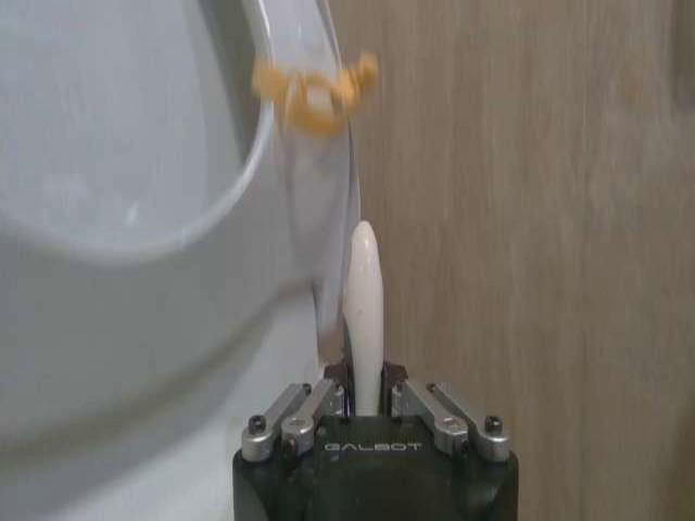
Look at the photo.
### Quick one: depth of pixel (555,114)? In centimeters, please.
43.0 centimeters

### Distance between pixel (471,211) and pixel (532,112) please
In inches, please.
4.6 inches

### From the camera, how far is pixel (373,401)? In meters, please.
0.164 meters

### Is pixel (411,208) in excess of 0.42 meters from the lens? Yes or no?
yes

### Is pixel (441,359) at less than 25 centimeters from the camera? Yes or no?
no

